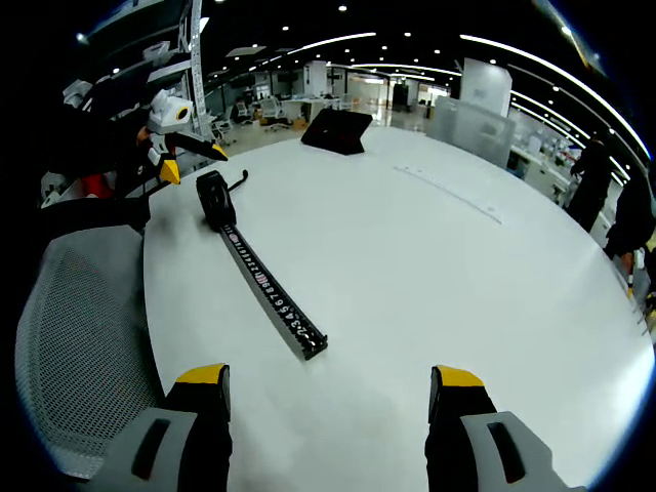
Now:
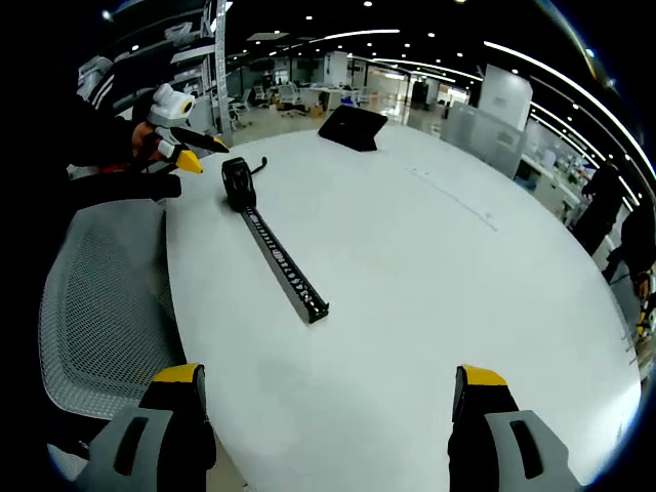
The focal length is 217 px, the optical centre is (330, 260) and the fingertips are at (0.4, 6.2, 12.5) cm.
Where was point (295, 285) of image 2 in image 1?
[284, 314]
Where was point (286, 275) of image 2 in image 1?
[272, 302]
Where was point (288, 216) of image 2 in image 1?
[272, 232]
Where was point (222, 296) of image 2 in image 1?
[203, 332]
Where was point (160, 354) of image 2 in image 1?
[142, 401]
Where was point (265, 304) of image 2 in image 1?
[252, 340]
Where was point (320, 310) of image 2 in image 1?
[317, 343]
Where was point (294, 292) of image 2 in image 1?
[283, 323]
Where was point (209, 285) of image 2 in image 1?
[190, 318]
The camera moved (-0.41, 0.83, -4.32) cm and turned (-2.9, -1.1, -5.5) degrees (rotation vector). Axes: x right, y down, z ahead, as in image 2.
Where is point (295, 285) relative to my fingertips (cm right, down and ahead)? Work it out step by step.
Same point in image 1: (284, 314)
Lens distortion: too large to triangulate
Estimated depth ~ 24.4 cm
Right of the camera = (x - centre x) * depth / focal length = (295 - 330) * 24.4 / 217 = -3.9 cm
Down from the camera = (y - centre y) * depth / focal length = (285 - 260) * 24.4 / 217 = 2.8 cm
Offset = (right, down, depth) - fingertips = (-3.9, 2.8, 24.4) - (0.4, 6.2, 12.5) = (-4.3, -3.4, 11.9) cm
Between the fingers? no
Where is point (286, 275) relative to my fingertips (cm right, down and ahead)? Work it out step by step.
Same point in image 1: (272, 302)
Lens distortion: too large to triangulate
Estimated depth ~ 25.5 cm
Right of the camera = (x - centre x) * depth / focal length = (286 - 330) * 25.5 / 217 = -5.2 cm
Down from the camera = (y - centre y) * depth / focal length = (275 - 260) * 25.5 / 217 = 1.8 cm
Offset = (right, down, depth) - fingertips = (-5.2, 1.8, 25.5) - (0.4, 6.2, 12.5) = (-5.6, -4.4, 13.0) cm
Between the fingers? no
